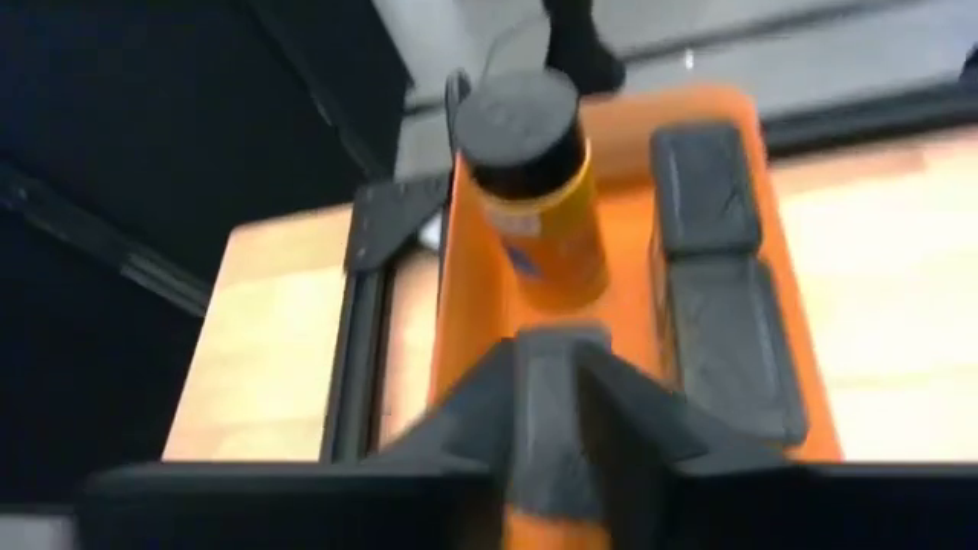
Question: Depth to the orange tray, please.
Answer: The orange tray sits 228 millimetres from the camera.

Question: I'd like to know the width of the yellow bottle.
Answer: The true width of the yellow bottle is 41 millimetres.

